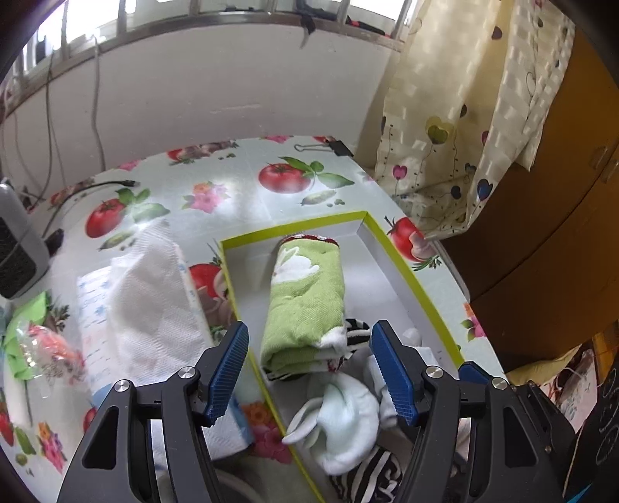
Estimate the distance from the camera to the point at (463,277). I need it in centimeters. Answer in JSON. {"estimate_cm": 85.6}
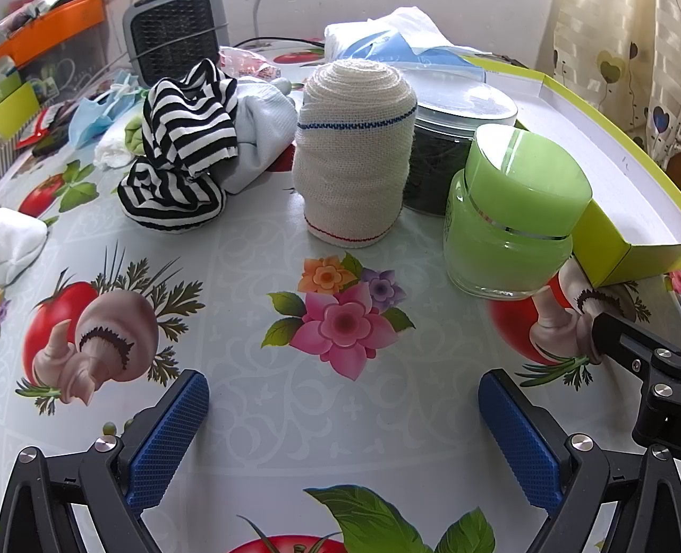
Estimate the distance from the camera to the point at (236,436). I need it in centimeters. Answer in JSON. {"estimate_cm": 10.1}
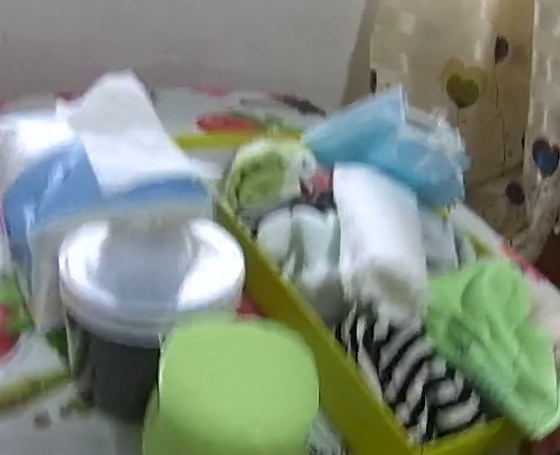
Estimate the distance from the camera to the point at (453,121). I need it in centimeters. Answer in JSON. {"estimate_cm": 76.3}
